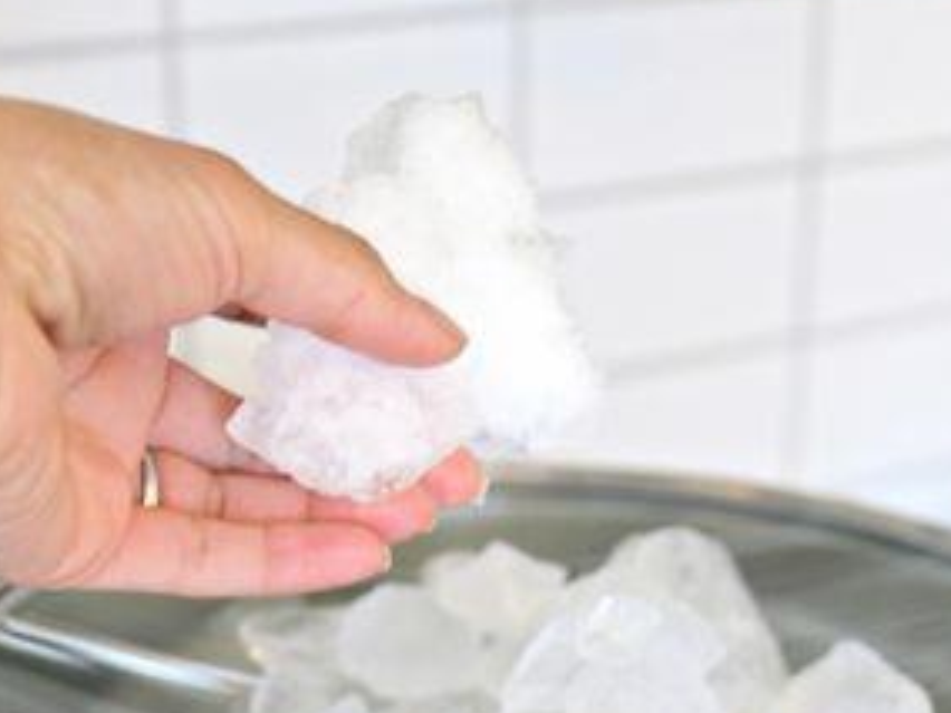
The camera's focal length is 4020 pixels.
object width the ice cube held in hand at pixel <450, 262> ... 0.071 meters
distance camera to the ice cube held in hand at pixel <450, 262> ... 0.888 meters
